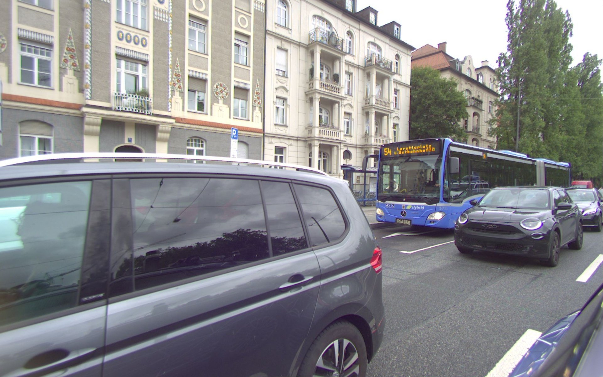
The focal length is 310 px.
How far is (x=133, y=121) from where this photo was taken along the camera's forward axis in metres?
17.8

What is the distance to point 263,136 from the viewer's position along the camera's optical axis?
23.6 m

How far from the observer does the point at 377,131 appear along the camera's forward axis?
33488 mm

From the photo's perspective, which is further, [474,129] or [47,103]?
[474,129]

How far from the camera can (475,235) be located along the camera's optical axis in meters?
6.48

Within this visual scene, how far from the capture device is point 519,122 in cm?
3853

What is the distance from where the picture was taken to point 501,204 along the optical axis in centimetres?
689

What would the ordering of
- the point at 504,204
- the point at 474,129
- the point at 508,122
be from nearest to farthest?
the point at 504,204, the point at 508,122, the point at 474,129

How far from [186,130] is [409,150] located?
14705 millimetres

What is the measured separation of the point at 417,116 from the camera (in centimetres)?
3670

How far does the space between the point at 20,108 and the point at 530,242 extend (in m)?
20.1

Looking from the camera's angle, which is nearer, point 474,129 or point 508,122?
point 508,122

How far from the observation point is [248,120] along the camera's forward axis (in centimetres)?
2276

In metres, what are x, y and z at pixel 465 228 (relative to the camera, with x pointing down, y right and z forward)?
(0.87, 3.53, 6.54)

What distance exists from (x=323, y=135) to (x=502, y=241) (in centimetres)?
2059

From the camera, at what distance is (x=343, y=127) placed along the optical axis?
2756 centimetres

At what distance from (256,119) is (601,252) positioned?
785 inches

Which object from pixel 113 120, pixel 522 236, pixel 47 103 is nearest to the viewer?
pixel 522 236

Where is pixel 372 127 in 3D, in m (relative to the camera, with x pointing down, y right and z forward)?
(-5.42, 7.25, 30.37)

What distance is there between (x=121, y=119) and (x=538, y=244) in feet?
61.2

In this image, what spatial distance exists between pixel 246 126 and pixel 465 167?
52.4ft

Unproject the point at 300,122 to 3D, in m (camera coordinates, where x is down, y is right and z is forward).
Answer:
(-5.02, 0.26, 25.91)

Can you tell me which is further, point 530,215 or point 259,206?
point 530,215
